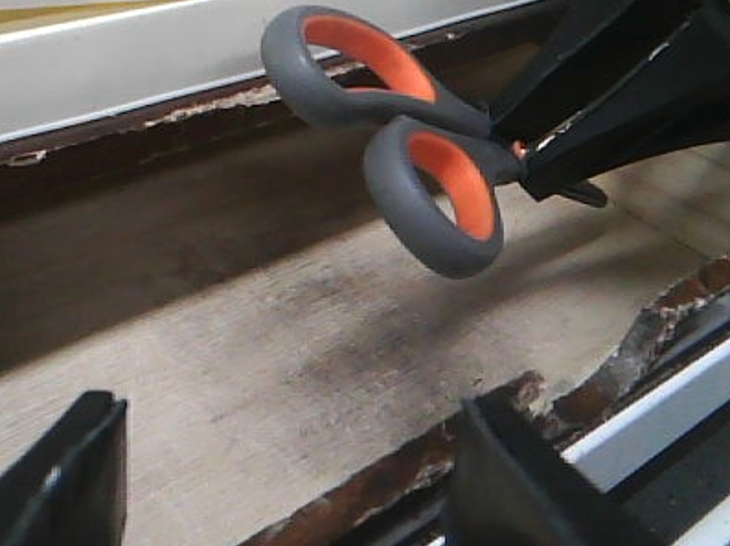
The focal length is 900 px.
The photo places the surface at [341, 39] at a depth of 23.6 centimetres.
The photo places the surface at [688, 109] at a depth of 25.7 centimetres.
The photo places the surface at [697, 478] at a depth of 43.8 centimetres.
The photo places the surface at [157, 510] at a depth of 25.7 centimetres.
The photo places the surface at [289, 388] at a depth of 29.7 centimetres.
